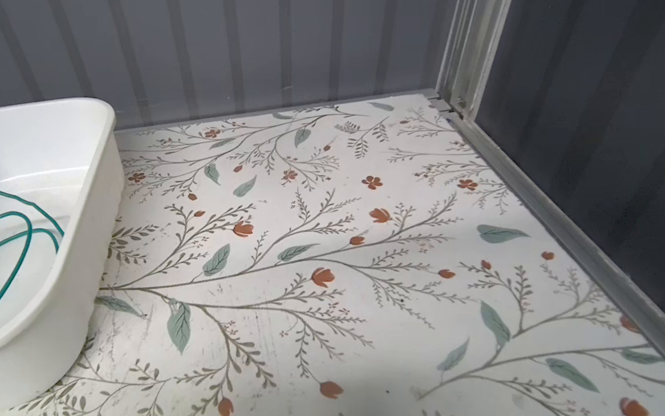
<question>depth from camera for the bench located at (379, 322)</question>
<answer>Approximately 23.8 cm.</answer>
<question>what is distance of the white tub located at (78, 287) to the camera</question>
<answer>Approximately 19.3 cm.</answer>
<question>Of the spot at (317, 302) and the spot at (159, 61), which one is farther from the camera?</question>
<answer>The spot at (159, 61).</answer>
